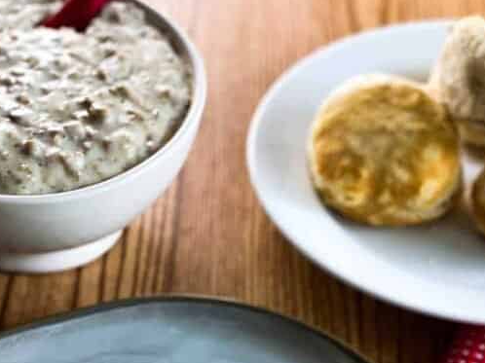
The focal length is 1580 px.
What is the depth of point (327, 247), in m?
0.64
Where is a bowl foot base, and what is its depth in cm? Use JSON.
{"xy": [39, 258], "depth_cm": 64.4}
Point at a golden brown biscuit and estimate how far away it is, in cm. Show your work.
Location: (384, 153)
Endpoints: (323, 102), (450, 205)
Size in the image = √((450 - 323)² + (205 - 102)²) = 164 px
Real size ≈ 6.7 cm
Distance = focal length · real size / size in the image = 1580 · 6.7 / 164 = 64.5 cm
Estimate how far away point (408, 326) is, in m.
0.65
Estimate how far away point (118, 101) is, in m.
0.60
